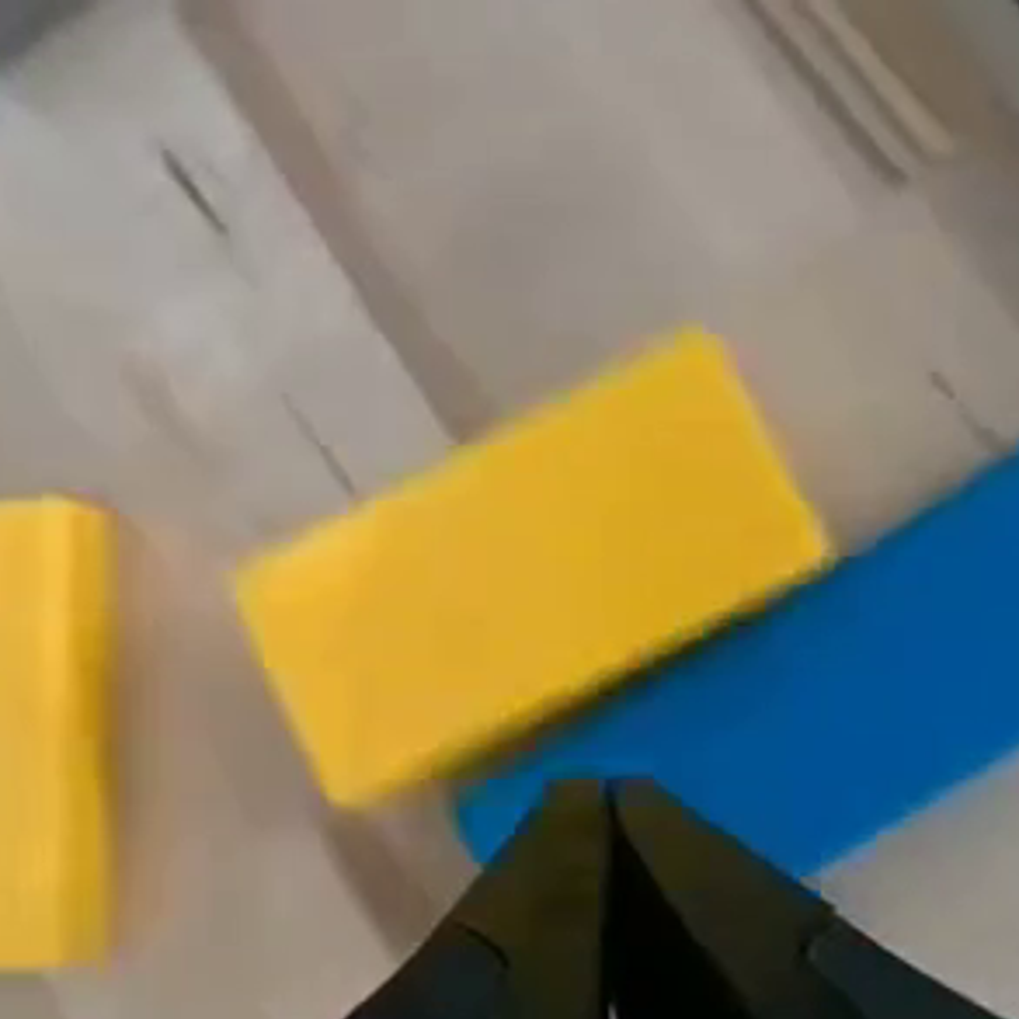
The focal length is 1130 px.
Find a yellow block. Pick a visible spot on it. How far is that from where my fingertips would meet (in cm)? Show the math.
Where the fingertips would meet: pixel (620, 823), depth: about 10.9 cm
Yellow block: pixel (613, 523), depth: about 12.3 cm
Ahead = object depth - fingertip depth = 12.3 - 10.9 = 1.4 cm
Right of the fingertips: about 0.1 cm
Down from the fingertips: about -3.0 cm
Total distance = sqrt(ahead^2 + right^2 + down^2) = sqrt(1.4^2 + 0.1^2 + (-3.0)^2) = 3.3 cm
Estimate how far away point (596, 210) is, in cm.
15.6
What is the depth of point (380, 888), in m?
0.15
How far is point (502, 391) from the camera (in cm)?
15.5
